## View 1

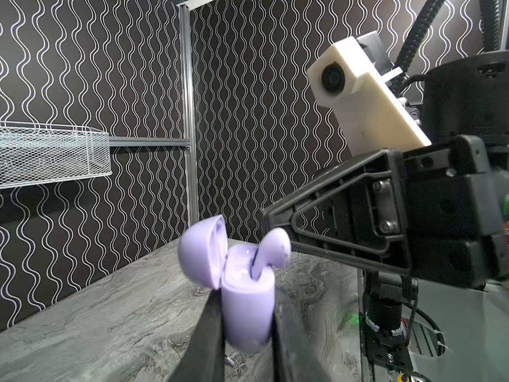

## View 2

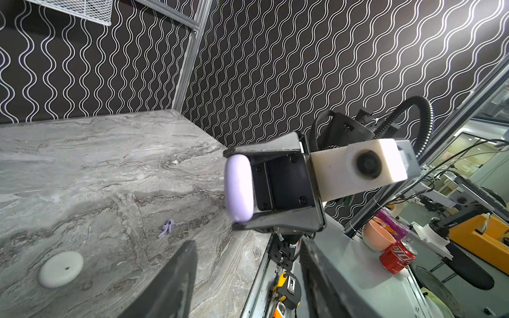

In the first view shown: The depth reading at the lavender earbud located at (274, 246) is 9 centimetres.
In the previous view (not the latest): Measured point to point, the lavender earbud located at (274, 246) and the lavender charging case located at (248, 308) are 2 centimetres apart.
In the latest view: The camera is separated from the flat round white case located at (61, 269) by 28 centimetres.
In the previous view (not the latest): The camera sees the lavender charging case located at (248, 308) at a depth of 7 centimetres.
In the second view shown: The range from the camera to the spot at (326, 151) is 18 centimetres.
